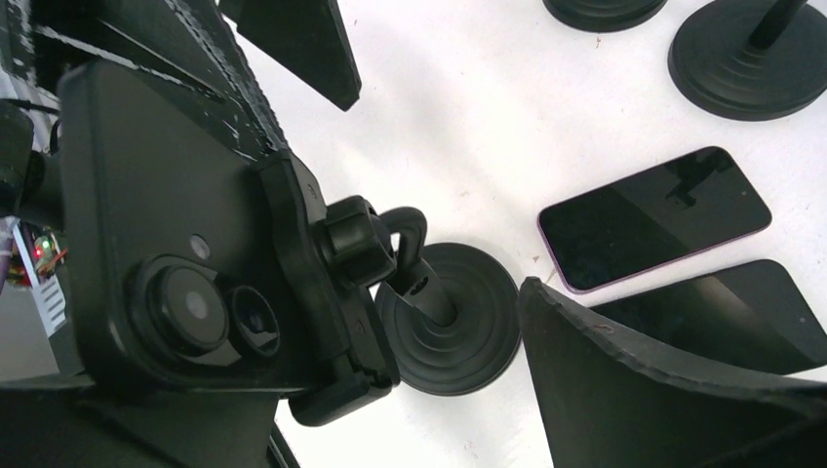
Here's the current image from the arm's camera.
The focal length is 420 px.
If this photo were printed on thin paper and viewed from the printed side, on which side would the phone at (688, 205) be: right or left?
Right
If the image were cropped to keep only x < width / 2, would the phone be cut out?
Yes
